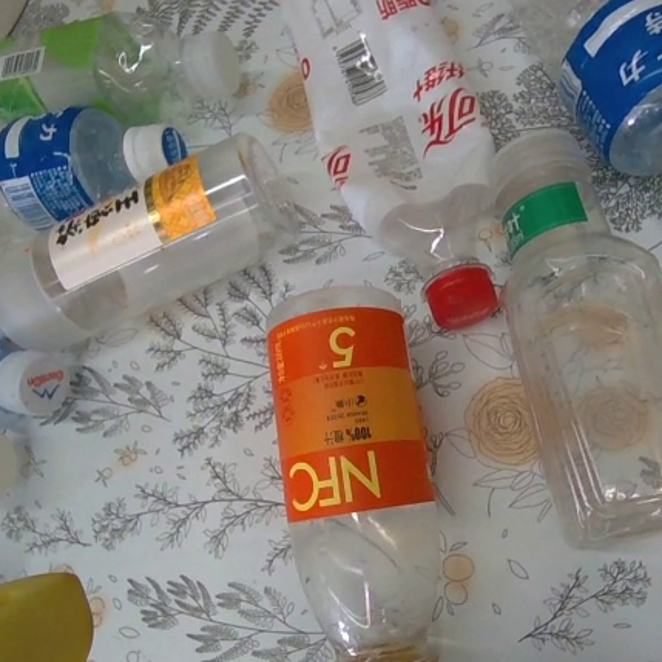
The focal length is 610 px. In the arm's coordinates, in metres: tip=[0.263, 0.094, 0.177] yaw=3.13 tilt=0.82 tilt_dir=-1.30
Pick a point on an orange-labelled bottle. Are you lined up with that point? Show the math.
Orange-labelled bottle: at (354, 448)
Spot straight below the gripper: (500, 586)
Offset right in the image: about -0.040 m
Offset up in the image: about 0.047 m
Image right, in the arm's axes = (cos(yaw), sin(yaw)) = (cos(3.13), sin(3.13)) = (-1.000, 0.012)
Image up, in the arm's axes = (-sin(yaw), cos(yaw)) = (-0.012, -1.000)
Move = offset right * image right + offset up * image up = -0.040 * (-1.000, 0.012) + 0.047 * (-0.012, -1.000) = (0.039, -0.047) m
Target = tip + move = (0.263, 0.094) + (0.039, -0.047) = (0.302, 0.047) m
Length of the move = sqrt(0.039^2 + (-0.047)^2) = 0.061 m
Lined up (within 0.02 m)? 0.061 >= 0.02, so no
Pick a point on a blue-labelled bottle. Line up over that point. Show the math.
Blue-labelled bottle: at (655, 77)
Spot straight below the gripper: (500, 586)
Offset right in the image: about 0.079 m
Offset up in the image: about 0.178 m
Image right, in the arm's axes = (cos(yaw), sin(yaw)) = (cos(3.13), sin(3.13)) = (-1.000, 0.012)
Image up, in the arm's axes = (-sin(yaw), cos(yaw)) = (-0.012, -1.000)
Move = offset right * image right + offset up * image up = 0.079 * (-1.000, 0.012) + 0.178 * (-0.012, -1.000) = (-0.081, -0.177) m
Target = tip + move = (0.263, 0.094) + (-0.081, -0.177) = (0.182, -0.083) m
Length of the move = sqrt((-0.081)^2 + (-0.177)^2) = 0.195 m
Already lined up (within 0.02 m)? 0.195 >= 0.02, so no
